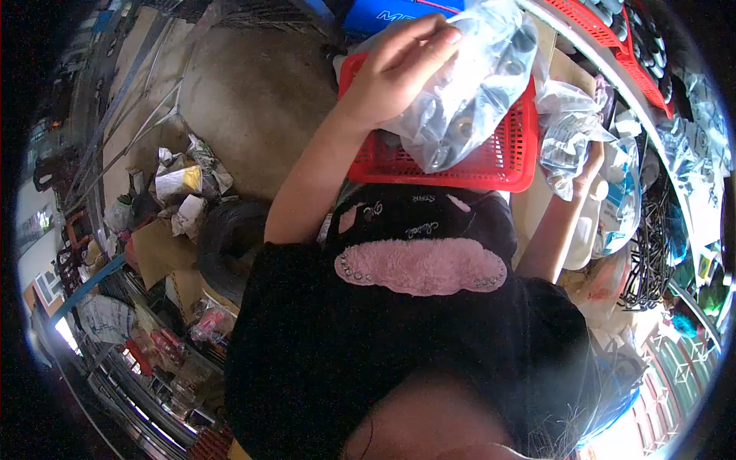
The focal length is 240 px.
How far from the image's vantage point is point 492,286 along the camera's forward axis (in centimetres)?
20.3

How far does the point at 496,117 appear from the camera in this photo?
0.584 feet

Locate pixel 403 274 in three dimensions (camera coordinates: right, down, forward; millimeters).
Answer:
(22, 40, 210)

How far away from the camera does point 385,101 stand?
0.158m

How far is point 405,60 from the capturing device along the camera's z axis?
13.9 cm

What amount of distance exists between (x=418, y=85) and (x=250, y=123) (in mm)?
1095

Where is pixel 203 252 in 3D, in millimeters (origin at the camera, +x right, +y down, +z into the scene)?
(-789, 99, 837)

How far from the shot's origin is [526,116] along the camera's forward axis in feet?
0.802

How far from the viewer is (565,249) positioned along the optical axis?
0.292 metres

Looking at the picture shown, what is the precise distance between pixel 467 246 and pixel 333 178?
16.5 cm

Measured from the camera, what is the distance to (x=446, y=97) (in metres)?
0.162

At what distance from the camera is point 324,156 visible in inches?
9.40

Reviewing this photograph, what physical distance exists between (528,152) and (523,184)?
0.148 feet

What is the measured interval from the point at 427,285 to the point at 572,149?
255 millimetres

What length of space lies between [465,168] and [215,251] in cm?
98.7

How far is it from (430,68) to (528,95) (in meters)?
0.197

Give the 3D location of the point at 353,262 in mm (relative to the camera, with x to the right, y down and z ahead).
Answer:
(-24, 30, 219)

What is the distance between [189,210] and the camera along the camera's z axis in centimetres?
79.9
